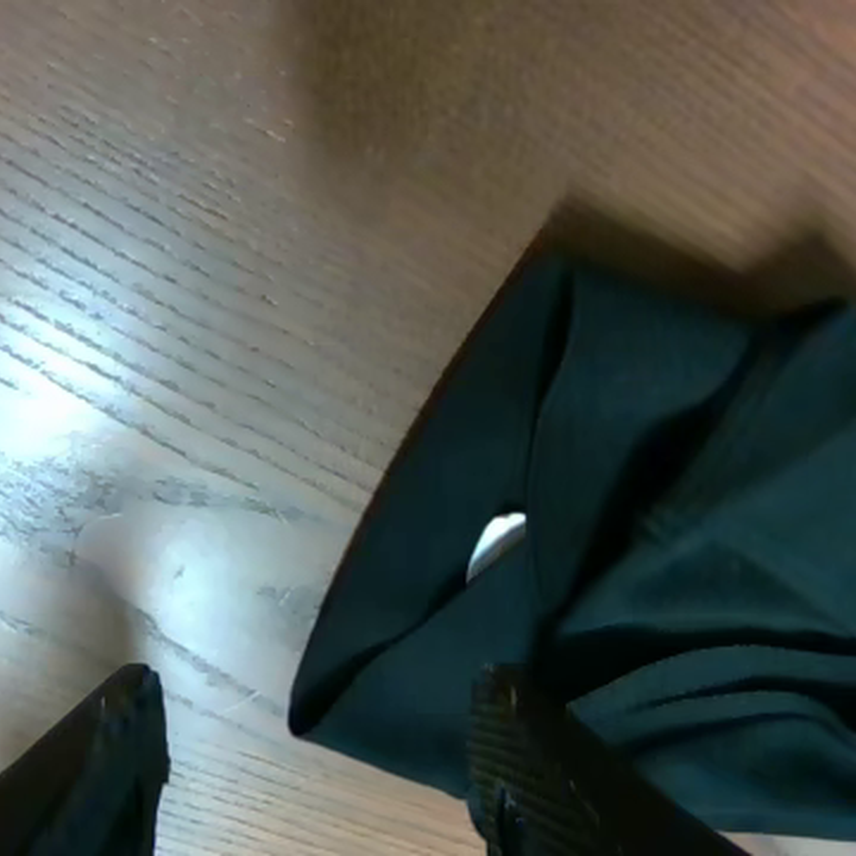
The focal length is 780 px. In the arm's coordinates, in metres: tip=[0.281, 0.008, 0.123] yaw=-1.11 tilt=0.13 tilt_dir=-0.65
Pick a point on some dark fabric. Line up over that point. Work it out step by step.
Dark fabric: pixel (785, 569)
Spot straight below the gripper: (262, 365)
Offset right in the image: about 0.158 m
Offset up in the image: about -0.061 m
Image right, in the arm's axes = (cos(yaw), sin(yaw)) = (cos(-1.11), sin(-1.11)) = (0.445, -0.896)
Image up, in the arm's axes = (-sin(yaw), cos(yaw)) = (0.896, 0.445)
Move = offset right * image right + offset up * image up = 0.158 * (0.445, -0.896) + (-0.061) * (0.896, 0.445) = (0.016, -0.169) m
New position = tip + move = (0.281, 0.008) + (0.016, -0.169) = (0.297, -0.161) m
Length of the move = sqrt(0.016^2 + (-0.169)^2) = 0.170 m
Lined up before the move (within 0.02 m)? 0.170 >= 0.02, so no
